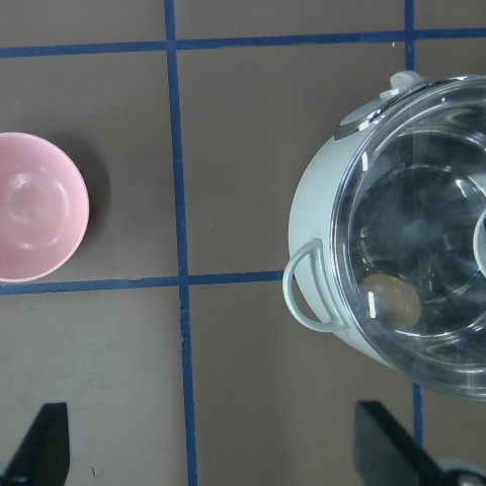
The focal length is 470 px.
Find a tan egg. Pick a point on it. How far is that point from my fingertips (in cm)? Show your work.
Where the fingertips would meet: at (208, 412), depth ≈ 16.0 cm
Tan egg: at (393, 299), depth ≈ 41.7 cm
Ahead = object depth − fingertip depth = 41.7 − 16.0 = 25.7 cm
Right of the fingertips ≈ 18.4 cm
Down from the fingertips ≈ -0.8 cm
Distance = √(ahead² + right² + down²) = √(25.7² + 18.4² + (-0.8)²) = 31.6 cm
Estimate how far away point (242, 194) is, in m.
0.478
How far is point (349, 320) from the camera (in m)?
0.356
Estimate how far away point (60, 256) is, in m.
0.437
